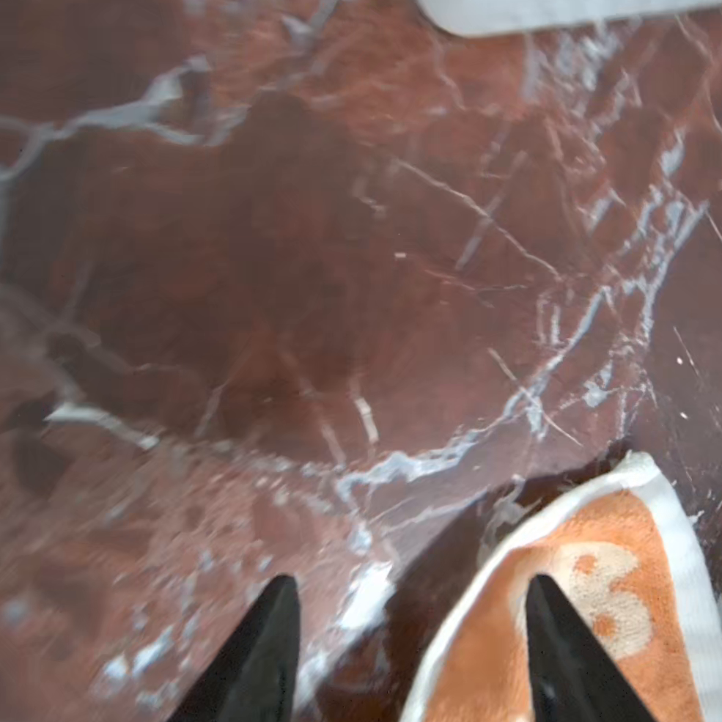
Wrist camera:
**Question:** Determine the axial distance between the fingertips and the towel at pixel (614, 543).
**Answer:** Approximately 53 mm.

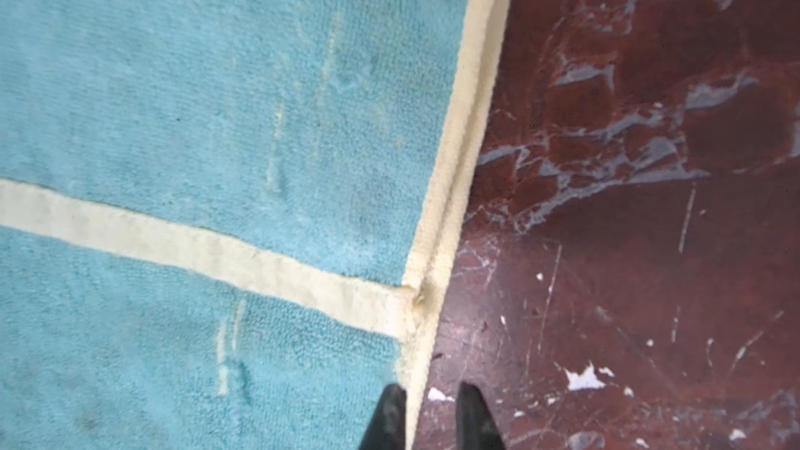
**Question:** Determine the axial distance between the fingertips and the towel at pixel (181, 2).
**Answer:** Approximately 61 mm.

